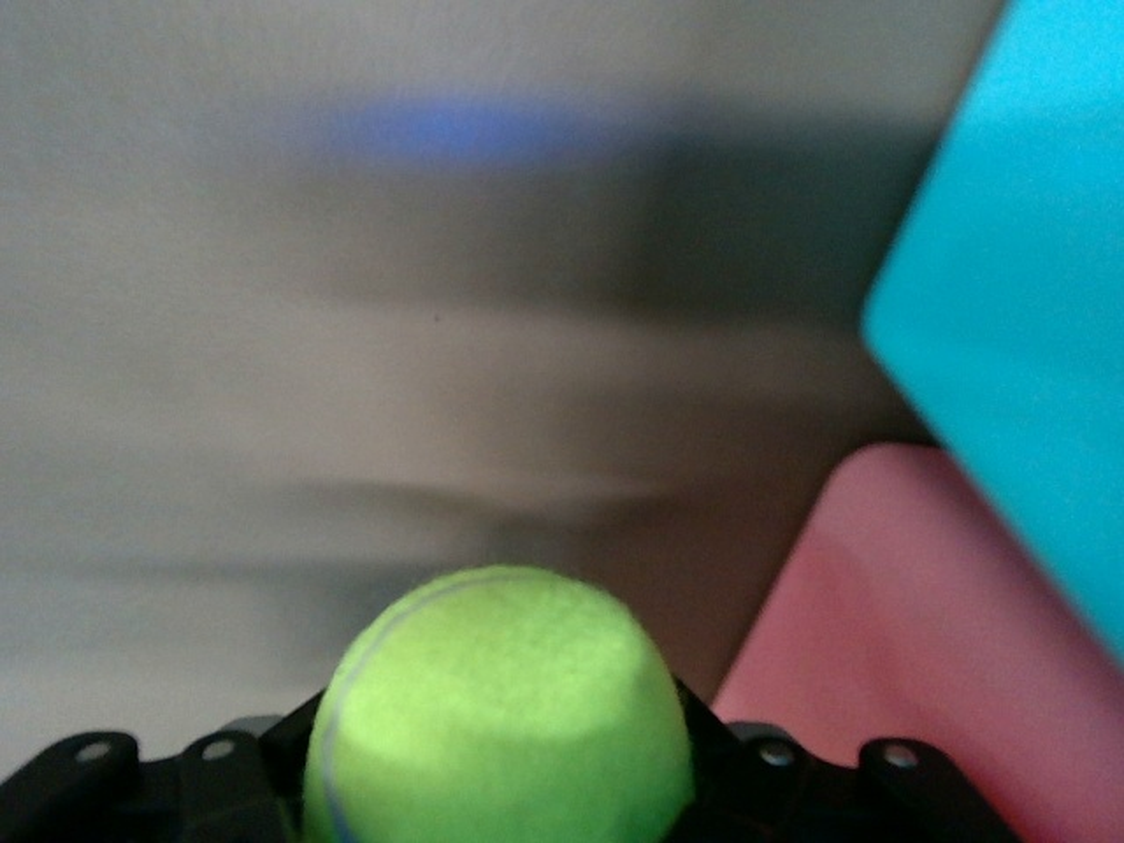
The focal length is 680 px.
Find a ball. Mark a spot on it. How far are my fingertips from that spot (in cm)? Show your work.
Where the fingertips would meet: pixel (521, 671), depth ≈ 16.4 cm
Ball: pixel (501, 710), depth ≈ 10.0 cm
Forward = object depth - fingertip depth = 10.0 - 16.4 = -6.4 cm
Right of the fingertips ≈ 0.1 cm
Down from the fingertips ≈ -1.8 cm
Distance = √(forward² + right² + down²) = √((-6.4)² + 0.1² + (-1.8)²) = 6.6 cm
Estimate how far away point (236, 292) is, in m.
0.118
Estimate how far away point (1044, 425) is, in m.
0.088
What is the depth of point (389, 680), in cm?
10.4
